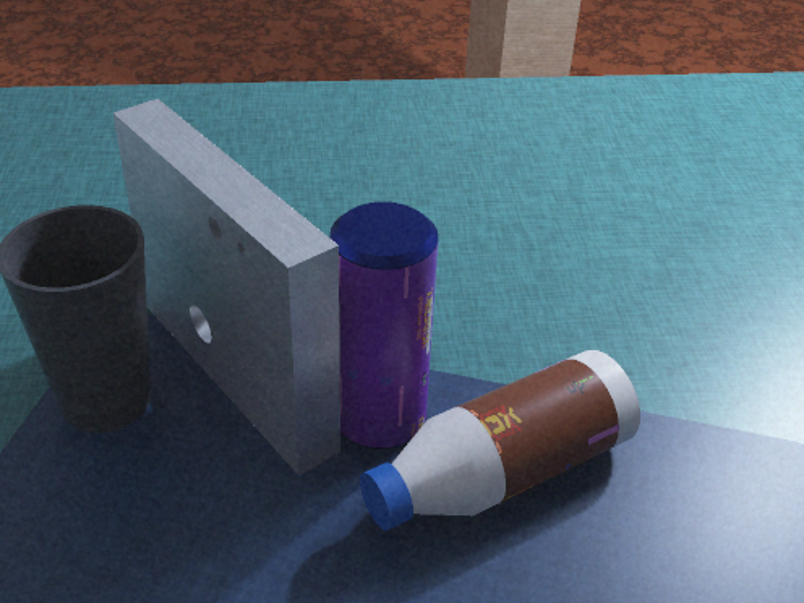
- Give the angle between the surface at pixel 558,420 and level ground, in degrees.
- 37 degrees
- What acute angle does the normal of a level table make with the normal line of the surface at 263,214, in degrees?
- 0 degrees
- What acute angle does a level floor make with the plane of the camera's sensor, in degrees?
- 50 degrees
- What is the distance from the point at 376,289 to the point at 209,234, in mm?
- 94 mm
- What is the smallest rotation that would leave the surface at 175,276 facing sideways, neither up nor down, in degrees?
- 0 degrees
